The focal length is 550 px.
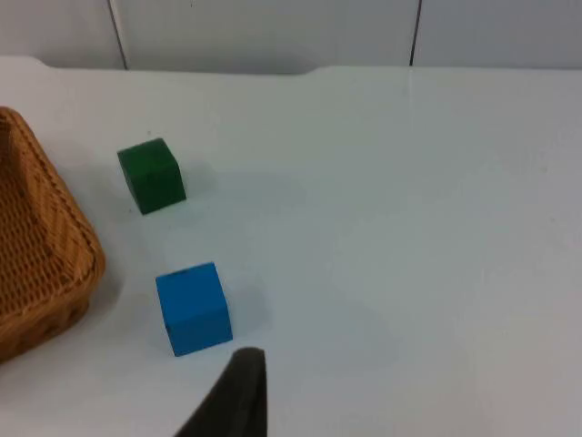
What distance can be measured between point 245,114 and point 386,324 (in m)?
0.339

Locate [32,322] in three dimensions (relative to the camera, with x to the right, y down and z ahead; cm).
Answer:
(-19.2, 6.6, 41.7)

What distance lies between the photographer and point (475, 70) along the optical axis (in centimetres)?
73.9

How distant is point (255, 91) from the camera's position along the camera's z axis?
2.355 feet

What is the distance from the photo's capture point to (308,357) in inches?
17.89

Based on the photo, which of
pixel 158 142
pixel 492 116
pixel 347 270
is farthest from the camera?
pixel 492 116

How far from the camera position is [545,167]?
1.986 feet

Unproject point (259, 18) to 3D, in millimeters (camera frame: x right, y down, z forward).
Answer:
(-39, -277, 717)

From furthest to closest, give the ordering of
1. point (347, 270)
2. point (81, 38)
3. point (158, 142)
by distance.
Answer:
1. point (81, 38)
2. point (158, 142)
3. point (347, 270)

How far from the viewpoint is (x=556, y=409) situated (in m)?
0.419

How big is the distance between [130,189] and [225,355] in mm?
227

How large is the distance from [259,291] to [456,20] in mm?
440

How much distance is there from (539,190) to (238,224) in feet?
1.029

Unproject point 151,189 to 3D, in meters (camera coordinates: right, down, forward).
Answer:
(-0.138, -0.044, 0.553)

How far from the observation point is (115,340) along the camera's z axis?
1.544ft

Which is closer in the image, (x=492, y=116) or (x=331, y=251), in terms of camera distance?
(x=331, y=251)

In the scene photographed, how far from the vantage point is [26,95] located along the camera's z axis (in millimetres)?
723

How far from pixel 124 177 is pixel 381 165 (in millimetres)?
284

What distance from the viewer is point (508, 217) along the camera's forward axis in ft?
1.824

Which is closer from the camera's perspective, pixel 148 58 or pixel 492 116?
pixel 492 116

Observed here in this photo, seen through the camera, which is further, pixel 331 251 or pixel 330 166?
pixel 330 166

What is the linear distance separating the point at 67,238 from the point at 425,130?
410 millimetres

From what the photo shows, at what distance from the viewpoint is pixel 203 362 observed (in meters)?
0.454
